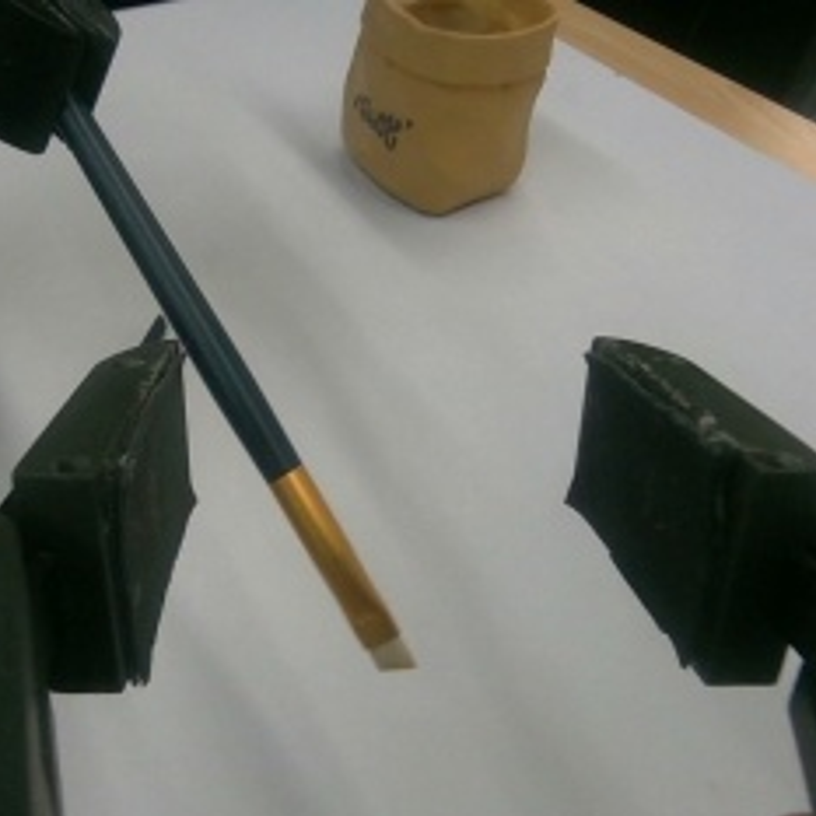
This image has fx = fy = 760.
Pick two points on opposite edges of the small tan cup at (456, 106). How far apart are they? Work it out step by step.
Actual span ~ 7.7 cm
Endpoints: (344, 106), (530, 106)
Apparent span = 530 - 344 = 186 px
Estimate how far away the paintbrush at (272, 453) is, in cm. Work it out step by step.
Actual span ~ 11.3 cm
Endpoints: (67, 110), (400, 666)
Apparent span = sqrt((400 - 67)**2 + (666 - 110)**2) = 648 px
Depth = focal length * actual span / apparent span = 760 * 11.3 / 648 = 13.3 cm
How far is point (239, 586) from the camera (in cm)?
20.6
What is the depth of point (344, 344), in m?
0.272
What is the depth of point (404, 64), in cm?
28.7
